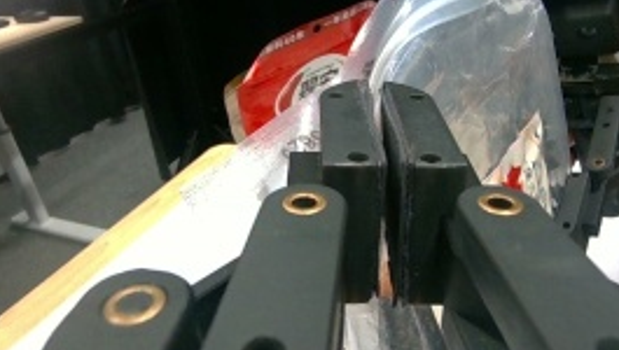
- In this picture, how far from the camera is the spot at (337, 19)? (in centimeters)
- around 44.6 centimeters
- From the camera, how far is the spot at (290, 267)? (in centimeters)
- around 6.5 centimeters
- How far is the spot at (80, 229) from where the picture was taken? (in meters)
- around 1.814 meters
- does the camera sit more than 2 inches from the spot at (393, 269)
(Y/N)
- Y
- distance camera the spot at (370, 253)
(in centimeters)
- around 9.1 centimeters
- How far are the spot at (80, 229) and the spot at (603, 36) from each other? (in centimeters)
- around 185.7 centimeters
